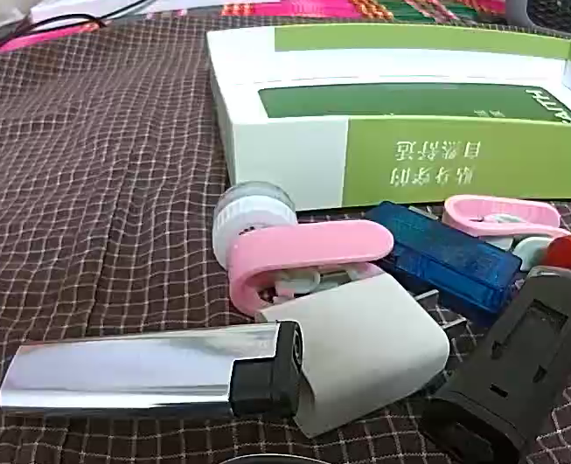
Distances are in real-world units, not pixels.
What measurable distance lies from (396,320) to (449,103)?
19.0 cm

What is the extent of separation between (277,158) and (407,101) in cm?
13.5

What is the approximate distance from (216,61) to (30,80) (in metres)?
0.176

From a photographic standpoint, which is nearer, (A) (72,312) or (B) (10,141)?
(A) (72,312)

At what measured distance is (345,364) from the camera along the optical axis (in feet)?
0.392

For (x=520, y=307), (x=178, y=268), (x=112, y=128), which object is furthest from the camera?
(x=112, y=128)

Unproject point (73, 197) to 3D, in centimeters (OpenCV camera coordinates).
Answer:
(-8.7, -1.7, 21.3)

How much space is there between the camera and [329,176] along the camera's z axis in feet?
0.606

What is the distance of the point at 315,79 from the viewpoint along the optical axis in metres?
0.308

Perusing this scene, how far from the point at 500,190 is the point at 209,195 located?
11.4 centimetres

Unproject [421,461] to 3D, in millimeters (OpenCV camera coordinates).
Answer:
(32, 53, 116)

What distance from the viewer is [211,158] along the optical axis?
23.4 cm

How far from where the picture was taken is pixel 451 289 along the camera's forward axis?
0.156m

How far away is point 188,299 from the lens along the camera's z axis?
0.531ft

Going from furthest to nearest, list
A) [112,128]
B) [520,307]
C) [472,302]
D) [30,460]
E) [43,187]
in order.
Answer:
[112,128] > [43,187] > [472,302] > [520,307] > [30,460]

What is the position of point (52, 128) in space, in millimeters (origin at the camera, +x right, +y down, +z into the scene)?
(-125, -60, 273)

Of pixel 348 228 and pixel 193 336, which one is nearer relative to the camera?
pixel 193 336

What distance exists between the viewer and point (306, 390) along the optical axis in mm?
116

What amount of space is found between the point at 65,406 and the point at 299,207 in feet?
0.348

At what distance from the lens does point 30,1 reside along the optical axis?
22.54 inches

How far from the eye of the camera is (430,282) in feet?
0.523

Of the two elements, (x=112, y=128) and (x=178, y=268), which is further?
(x=112, y=128)
